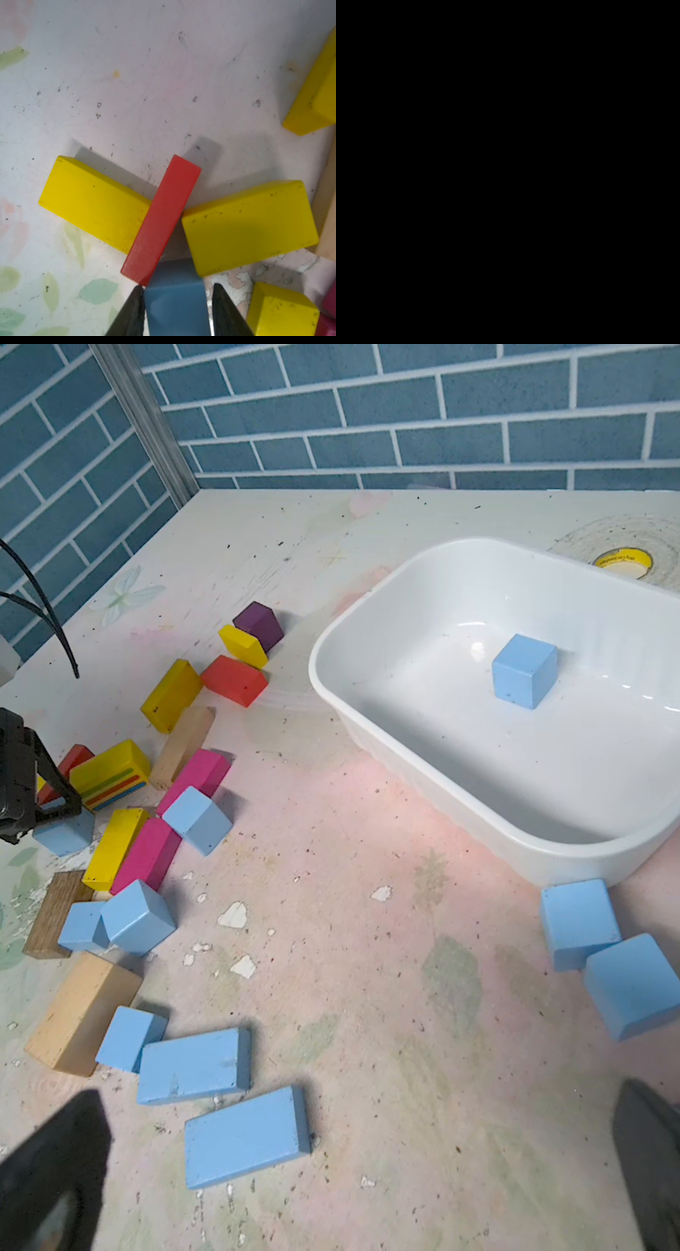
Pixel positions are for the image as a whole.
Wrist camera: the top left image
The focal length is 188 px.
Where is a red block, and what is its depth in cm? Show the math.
Position in the image: (162, 218)
Endpoints: (146, 214), (174, 227)
Apparent size = sqrt((174 - 146)**2 + (227 - 214)**2) = 31 px
Physical size ~ 1.5 cm
Depth = focal length * physical size / apparent size = 188 * 1.5 / 31 = 9.1 cm
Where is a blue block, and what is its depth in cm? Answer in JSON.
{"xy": [177, 300], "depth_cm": 8.5}
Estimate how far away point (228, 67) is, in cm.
11.2
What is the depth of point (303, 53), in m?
0.109
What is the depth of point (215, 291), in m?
0.089
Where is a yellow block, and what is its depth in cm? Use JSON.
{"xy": [250, 227], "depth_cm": 8.9}
